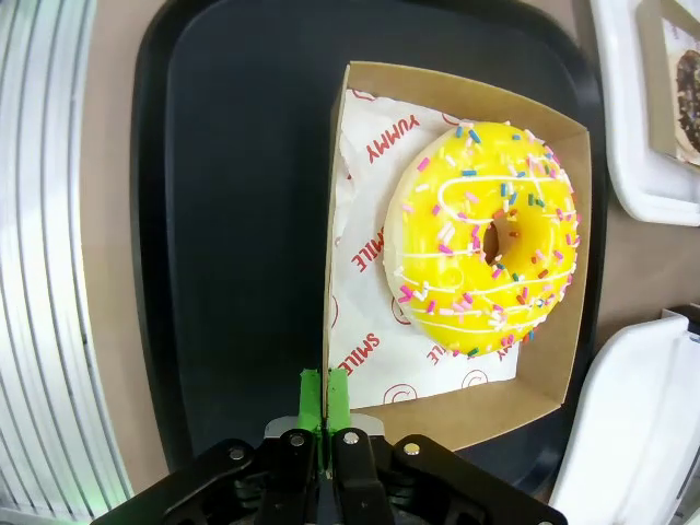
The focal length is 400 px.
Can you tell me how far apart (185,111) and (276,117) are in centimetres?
4.4

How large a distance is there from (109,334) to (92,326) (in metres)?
0.011

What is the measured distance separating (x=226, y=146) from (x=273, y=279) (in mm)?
68

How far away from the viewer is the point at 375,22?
177 millimetres

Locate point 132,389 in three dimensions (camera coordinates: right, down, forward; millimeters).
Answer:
(-114, 62, 178)

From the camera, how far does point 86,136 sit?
15.5cm

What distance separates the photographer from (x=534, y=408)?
0.168 meters

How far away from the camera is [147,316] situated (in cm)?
16.8

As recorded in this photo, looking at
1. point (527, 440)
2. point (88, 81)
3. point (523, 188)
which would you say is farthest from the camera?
point (527, 440)

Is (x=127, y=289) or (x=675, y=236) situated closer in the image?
(x=127, y=289)

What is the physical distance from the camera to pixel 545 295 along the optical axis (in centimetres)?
13.7

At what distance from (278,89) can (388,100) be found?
0.063 meters

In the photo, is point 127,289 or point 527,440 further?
point 527,440

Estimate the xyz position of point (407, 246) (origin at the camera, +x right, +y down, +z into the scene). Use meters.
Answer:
(0.018, -0.008, 0.127)

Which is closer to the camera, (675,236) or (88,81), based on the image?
(88,81)

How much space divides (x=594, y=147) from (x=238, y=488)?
25.7 centimetres

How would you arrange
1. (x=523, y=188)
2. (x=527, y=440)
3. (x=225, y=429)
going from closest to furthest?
(x=523, y=188) → (x=225, y=429) → (x=527, y=440)

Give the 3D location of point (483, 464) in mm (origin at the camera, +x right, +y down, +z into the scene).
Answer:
(92, 134, 239)

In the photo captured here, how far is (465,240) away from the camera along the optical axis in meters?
0.125

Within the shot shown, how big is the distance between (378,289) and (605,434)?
26.3 cm

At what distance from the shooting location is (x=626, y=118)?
212 mm

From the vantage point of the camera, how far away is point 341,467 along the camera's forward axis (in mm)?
87

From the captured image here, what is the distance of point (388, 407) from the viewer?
166mm
